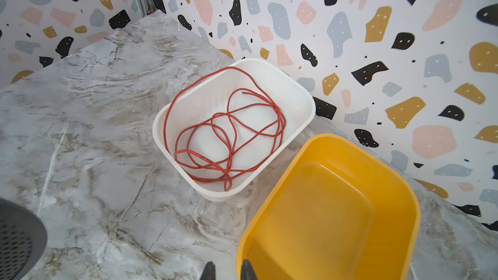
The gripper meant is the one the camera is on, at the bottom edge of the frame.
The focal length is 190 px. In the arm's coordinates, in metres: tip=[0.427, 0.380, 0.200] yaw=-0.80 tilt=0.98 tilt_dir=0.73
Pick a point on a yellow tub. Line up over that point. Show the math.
Yellow tub: pixel (327, 243)
Where the gripper would land: (218, 274)
Gap right in the image ~ 0.157 m
Gap up in the image ~ 0.036 m
Image right, in the arm's axes = (cos(yaw), sin(yaw)) = (cos(-0.80), sin(-0.80)) = (0.697, -0.717)
Image up, in the arm's axes = (-sin(yaw), cos(yaw)) = (0.717, 0.697)
Move = gap right * image right + gap up * image up = 0.157 * (0.697, -0.717) + 0.036 * (0.717, 0.697) = (0.135, -0.087) m
Target = tip + move = (0.427, 0.380) + (0.135, -0.087) = (0.562, 0.293) m
Length of the move = sqrt(0.135**2 + (-0.087)**2) = 0.161 m
Lined up already (within 0.02 m)? 0.161 >= 0.02, so no
